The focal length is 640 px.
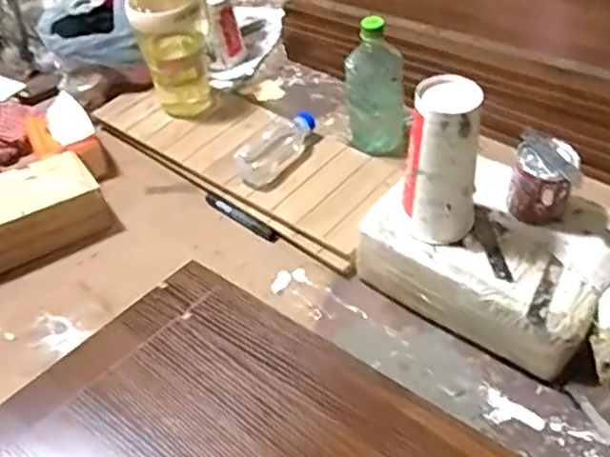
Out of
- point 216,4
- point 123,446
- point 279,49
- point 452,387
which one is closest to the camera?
point 123,446

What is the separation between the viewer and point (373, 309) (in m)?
0.79

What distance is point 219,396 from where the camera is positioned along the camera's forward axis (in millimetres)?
600

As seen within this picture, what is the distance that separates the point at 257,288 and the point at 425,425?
0.32 meters

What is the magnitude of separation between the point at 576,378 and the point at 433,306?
169mm

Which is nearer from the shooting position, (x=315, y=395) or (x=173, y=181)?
(x=315, y=395)

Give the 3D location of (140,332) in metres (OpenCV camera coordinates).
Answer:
(-0.169, 0.107, 0.661)

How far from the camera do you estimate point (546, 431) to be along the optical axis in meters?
0.67

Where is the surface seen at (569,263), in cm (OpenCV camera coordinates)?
(28.2, 3.7, 68.6)

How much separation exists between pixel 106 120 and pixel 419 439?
2.613ft

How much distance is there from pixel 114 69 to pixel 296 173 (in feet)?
1.39

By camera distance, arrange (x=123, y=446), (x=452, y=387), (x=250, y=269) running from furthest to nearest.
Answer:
(x=250, y=269) → (x=452, y=387) → (x=123, y=446)

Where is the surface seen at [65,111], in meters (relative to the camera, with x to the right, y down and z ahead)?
(-0.377, -0.183, 1.010)

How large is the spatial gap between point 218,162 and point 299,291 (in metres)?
0.27

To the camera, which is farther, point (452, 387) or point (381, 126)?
point (381, 126)

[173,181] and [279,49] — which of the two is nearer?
[173,181]

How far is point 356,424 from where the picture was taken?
0.56 meters

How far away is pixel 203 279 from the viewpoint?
0.72 metres

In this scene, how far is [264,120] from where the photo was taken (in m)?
1.04

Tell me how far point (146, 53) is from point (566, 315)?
0.75m

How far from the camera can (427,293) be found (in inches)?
29.34

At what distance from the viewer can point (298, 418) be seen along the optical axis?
579mm

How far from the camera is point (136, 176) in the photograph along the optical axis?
101.3 centimetres
